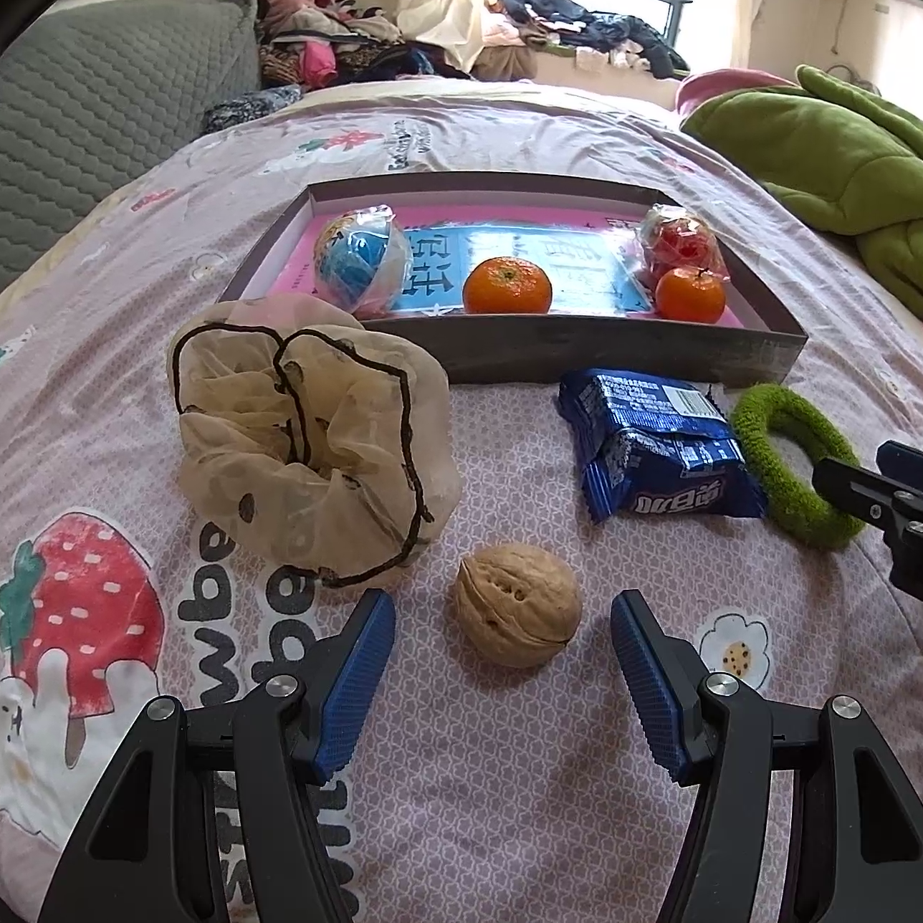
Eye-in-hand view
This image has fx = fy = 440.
Query: If the blue snack packet near x=657, y=442 were pushed sideways until it fit snugly against the walnut, which way would it travel in the photo, left or right?
Result: Left.
Query: Counting pixel rows from the top of the image, which of the blue snack packet near x=657, y=442 or the walnut has the lower row index?
Result: The blue snack packet.
Query: Of the two upright gridlines in a rule-of-thirds overlay, which one, left or right, is more distant from the grey tray near x=622, y=349?
Result: Left.
Query: Starting at the blue snack packet near x=657, y=442 in the picture, which direction, left or right, leads horizontally to the walnut?
Result: Left.
